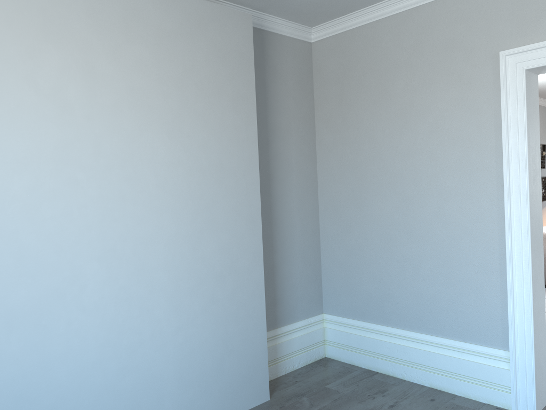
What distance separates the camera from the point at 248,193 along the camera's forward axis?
312 cm

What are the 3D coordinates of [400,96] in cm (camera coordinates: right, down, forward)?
(92, -76, 341)

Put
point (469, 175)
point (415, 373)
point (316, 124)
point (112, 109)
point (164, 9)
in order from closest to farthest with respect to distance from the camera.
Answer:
1. point (112, 109)
2. point (164, 9)
3. point (469, 175)
4. point (415, 373)
5. point (316, 124)

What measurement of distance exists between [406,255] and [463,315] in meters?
0.55

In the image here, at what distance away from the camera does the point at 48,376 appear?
2.24 m

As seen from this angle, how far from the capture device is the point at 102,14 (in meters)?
2.44

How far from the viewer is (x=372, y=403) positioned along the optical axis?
309 cm

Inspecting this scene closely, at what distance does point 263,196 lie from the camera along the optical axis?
358 centimetres

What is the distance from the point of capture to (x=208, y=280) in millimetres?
2886

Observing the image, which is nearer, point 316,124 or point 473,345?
point 473,345

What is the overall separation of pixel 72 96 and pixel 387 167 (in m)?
2.20

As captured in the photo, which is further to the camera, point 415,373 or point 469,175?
point 415,373

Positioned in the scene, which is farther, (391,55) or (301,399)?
(391,55)

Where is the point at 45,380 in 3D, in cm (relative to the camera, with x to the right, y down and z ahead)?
(-107, 84, 223)

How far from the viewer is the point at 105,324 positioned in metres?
2.44

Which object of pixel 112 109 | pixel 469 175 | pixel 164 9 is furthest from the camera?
pixel 469 175

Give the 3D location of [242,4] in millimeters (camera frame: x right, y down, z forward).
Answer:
(-212, -1388, 3329)

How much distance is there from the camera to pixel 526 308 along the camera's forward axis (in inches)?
112

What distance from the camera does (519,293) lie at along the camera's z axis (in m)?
2.87

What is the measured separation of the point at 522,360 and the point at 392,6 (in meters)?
2.50

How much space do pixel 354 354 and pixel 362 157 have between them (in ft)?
5.14

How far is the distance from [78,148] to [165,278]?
0.85m

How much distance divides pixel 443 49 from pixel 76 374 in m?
2.94
